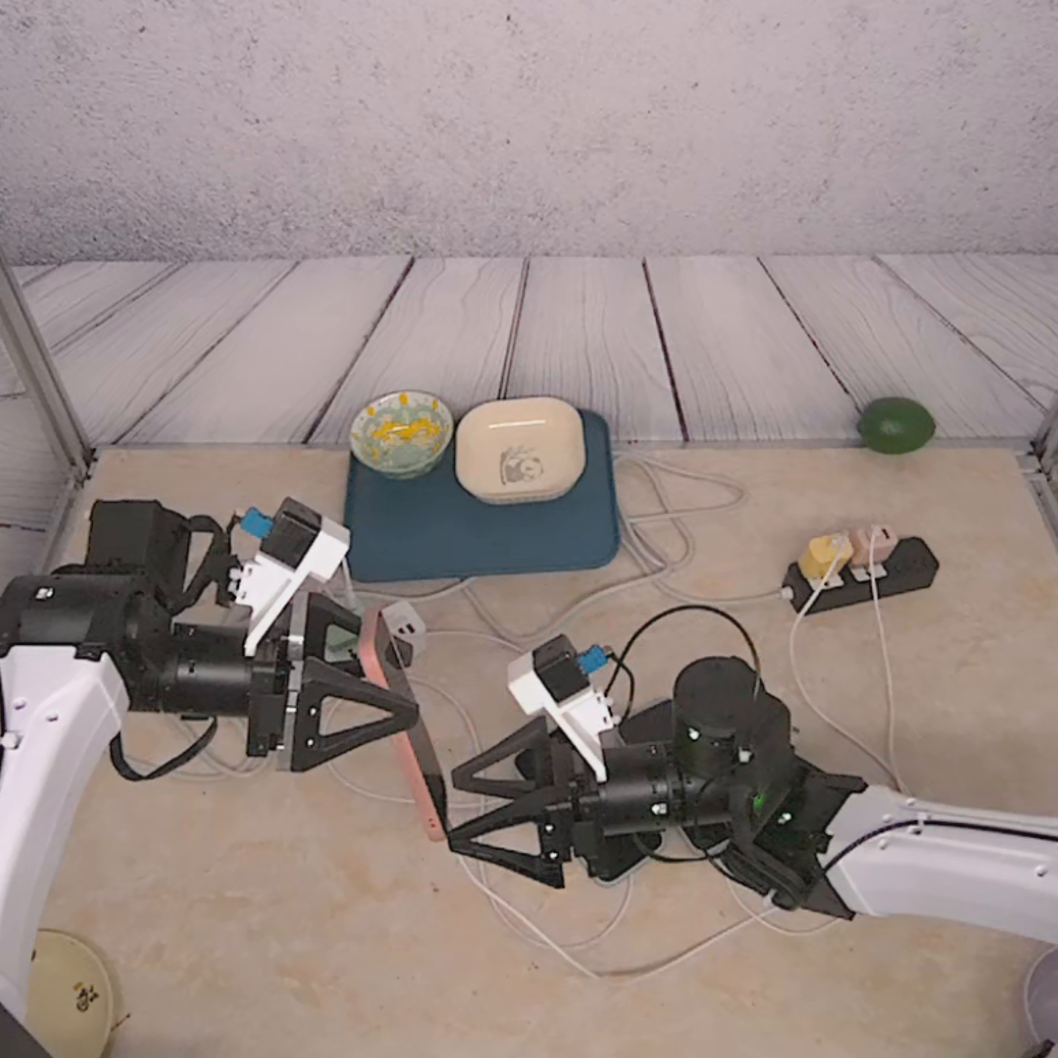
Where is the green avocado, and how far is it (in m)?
(887, 425), 1.210 m
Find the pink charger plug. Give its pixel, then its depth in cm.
(878, 541), 104.9 cm
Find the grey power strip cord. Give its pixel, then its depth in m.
(731, 495), 1.187 m
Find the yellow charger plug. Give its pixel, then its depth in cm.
(822, 558), 104.8 cm
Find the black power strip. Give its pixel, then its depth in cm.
(911, 563), 109.0 cm
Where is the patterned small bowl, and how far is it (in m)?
(397, 435), 1.210 m
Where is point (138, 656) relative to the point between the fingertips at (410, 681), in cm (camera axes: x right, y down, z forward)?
-13.9, -2.9, -10.5
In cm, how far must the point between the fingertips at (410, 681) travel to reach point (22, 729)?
24.3
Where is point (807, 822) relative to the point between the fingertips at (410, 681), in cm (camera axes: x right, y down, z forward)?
24.7, 8.2, -3.3
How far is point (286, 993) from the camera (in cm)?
83.9
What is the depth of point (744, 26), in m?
0.91
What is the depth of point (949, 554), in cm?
112.0
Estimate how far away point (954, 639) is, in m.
1.06
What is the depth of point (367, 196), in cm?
102.8
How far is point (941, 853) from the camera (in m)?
0.56
